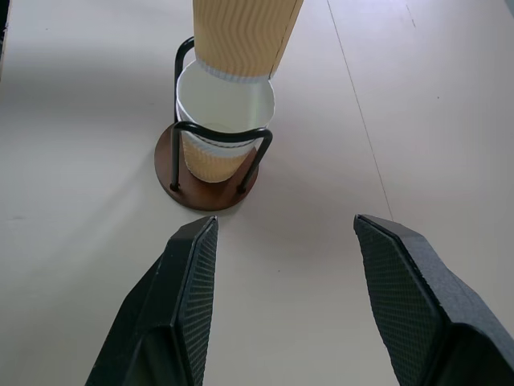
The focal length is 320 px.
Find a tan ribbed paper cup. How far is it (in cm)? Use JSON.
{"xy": [242, 35], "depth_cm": 15.9}
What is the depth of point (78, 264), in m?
0.26
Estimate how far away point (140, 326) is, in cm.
6.0
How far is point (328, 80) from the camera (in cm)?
41.1
